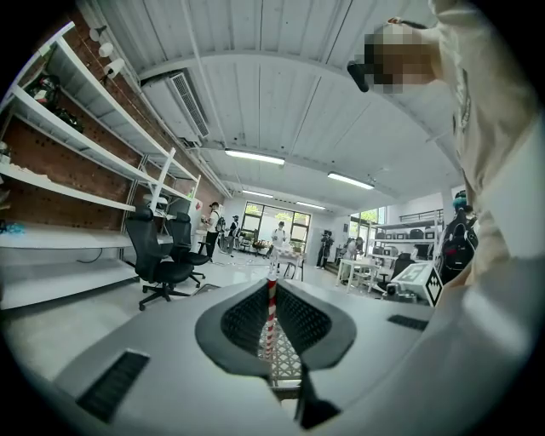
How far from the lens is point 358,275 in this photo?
296.9 centimetres

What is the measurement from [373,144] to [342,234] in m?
3.82

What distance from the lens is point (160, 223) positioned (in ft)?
6.97

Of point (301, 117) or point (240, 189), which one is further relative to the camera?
point (240, 189)

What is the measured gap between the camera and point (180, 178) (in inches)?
91.87

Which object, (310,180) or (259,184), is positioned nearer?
(310,180)

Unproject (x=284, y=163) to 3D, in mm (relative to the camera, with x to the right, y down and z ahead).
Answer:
(266, -1191, 2655)

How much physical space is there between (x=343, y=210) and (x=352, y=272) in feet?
9.09

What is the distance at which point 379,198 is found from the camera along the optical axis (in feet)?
11.25

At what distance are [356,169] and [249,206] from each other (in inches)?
147.06

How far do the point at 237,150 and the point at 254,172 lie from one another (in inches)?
61.02

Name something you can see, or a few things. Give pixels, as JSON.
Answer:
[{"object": "red-and-white striped straw", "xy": [272, 313]}]

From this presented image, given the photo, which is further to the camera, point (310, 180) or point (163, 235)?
point (310, 180)

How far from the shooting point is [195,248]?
296.8 cm

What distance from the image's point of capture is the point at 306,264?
15.690ft

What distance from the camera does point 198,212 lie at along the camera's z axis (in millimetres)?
2754

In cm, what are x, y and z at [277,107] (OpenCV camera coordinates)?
(6.7, -161.4, 154.1)

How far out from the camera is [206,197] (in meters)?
4.07
